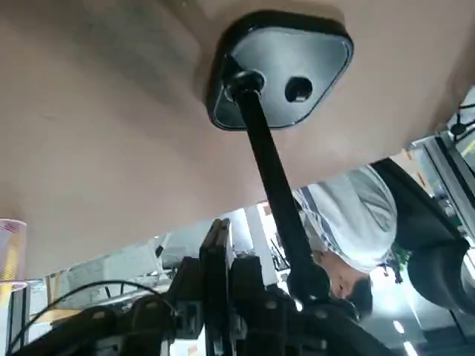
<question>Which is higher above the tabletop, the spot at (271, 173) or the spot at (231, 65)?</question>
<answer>The spot at (271, 173).</answer>
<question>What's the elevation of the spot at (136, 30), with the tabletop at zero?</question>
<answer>Around 0.000 m.</answer>
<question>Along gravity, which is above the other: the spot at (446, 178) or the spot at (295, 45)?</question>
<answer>The spot at (446, 178).</answer>
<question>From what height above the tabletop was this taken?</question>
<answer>Around 0.184 m.</answer>
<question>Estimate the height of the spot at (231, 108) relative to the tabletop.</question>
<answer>Around 0.018 m.</answer>
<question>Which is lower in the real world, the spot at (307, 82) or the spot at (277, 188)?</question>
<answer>The spot at (307, 82).</answer>
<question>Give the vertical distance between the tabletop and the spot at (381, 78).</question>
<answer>Around 0.000 m.</answer>
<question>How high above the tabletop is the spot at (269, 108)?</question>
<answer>Around 0.019 m.</answer>
